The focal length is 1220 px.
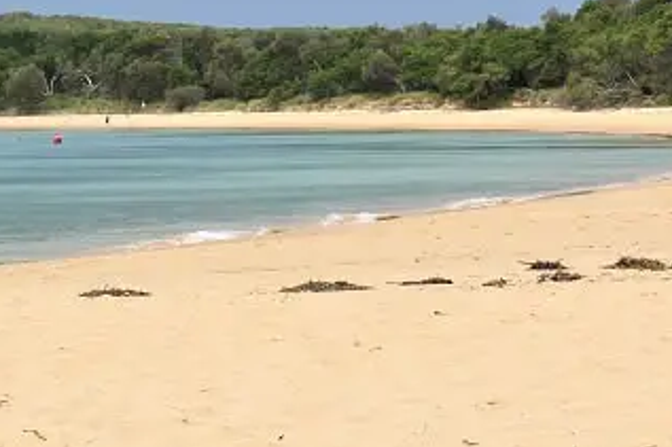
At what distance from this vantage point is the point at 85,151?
2161 inches

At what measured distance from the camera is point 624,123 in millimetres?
59002

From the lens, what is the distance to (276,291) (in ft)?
34.9

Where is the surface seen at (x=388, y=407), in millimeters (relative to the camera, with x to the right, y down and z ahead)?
(262, 913, 6200)

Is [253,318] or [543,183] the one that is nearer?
[253,318]

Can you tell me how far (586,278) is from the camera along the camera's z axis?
10.7 meters

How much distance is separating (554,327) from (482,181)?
20179 millimetres

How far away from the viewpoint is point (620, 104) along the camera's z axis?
2934 inches

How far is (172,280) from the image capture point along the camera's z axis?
39.7ft

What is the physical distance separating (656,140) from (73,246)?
35.5 m

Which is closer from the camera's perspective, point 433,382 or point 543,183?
point 433,382

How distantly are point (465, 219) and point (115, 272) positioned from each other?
6529mm

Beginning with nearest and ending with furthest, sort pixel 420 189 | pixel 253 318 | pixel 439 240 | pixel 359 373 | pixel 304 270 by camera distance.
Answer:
pixel 359 373 → pixel 253 318 → pixel 304 270 → pixel 439 240 → pixel 420 189

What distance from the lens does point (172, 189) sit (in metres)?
28.5

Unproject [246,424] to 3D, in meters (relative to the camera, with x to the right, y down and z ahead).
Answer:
(-0.43, 0.96, 5.96)

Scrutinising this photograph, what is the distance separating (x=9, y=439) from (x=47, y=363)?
165cm

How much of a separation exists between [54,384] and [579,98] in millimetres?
71085

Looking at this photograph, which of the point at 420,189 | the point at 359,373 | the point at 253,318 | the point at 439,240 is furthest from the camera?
the point at 420,189

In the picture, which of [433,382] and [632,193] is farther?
[632,193]

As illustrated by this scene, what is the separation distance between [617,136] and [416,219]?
1482 inches

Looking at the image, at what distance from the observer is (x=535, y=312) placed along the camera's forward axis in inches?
343

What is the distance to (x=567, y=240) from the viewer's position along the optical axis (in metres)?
14.7

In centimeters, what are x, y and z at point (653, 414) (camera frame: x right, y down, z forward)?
(149, 89, 587)
